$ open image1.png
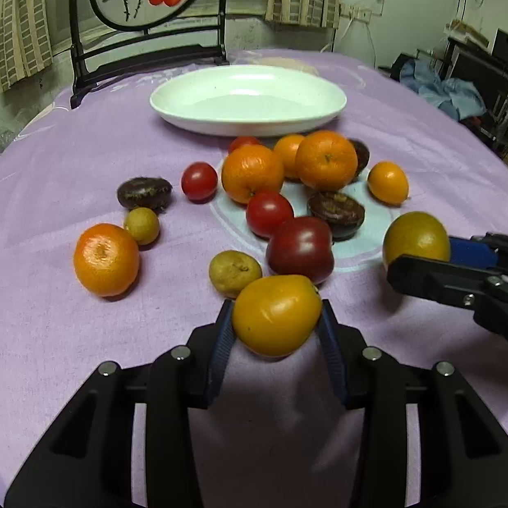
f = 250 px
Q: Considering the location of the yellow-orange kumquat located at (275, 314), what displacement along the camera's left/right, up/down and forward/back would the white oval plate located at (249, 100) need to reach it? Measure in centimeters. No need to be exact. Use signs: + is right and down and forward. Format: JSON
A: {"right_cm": 4, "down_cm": 23, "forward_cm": -22}
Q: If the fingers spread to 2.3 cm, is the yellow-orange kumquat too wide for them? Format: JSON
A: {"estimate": true}
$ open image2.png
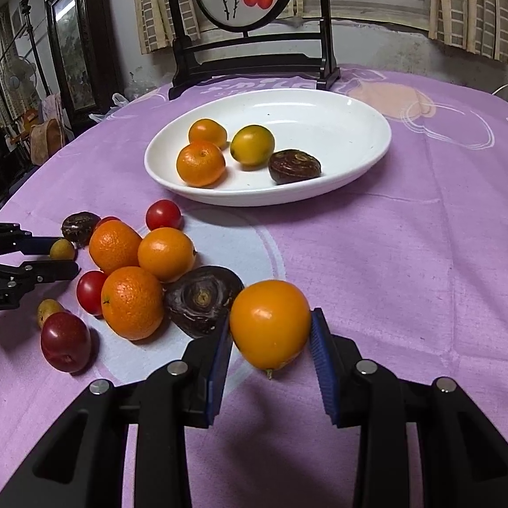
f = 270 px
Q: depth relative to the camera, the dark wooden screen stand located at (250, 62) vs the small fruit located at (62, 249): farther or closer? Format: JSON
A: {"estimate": "farther"}
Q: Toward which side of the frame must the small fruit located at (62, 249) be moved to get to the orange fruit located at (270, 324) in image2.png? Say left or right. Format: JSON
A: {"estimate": "right"}
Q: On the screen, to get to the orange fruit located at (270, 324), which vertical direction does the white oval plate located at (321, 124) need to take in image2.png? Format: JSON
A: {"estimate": "down"}
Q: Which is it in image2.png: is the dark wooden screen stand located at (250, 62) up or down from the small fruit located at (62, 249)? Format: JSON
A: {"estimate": "up"}
